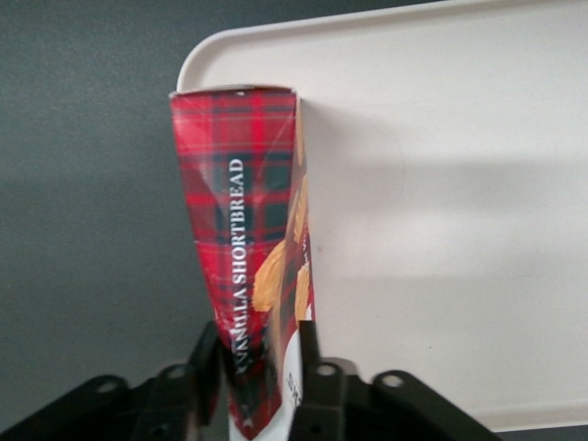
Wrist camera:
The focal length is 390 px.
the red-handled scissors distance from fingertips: not in frame
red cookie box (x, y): <249, 241>
